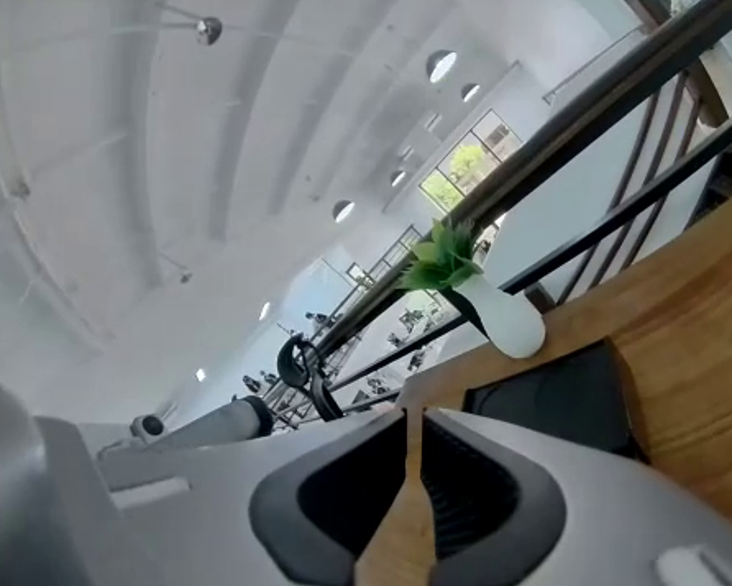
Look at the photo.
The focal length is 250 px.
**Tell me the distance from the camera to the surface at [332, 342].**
1058mm

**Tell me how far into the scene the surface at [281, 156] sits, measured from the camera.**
4262mm

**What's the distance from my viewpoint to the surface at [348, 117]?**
4425mm

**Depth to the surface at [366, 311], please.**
834mm

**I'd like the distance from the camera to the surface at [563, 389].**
241mm

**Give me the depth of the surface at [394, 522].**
401mm

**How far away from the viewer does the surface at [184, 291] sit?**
4429mm

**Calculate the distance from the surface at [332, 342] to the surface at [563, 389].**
909mm

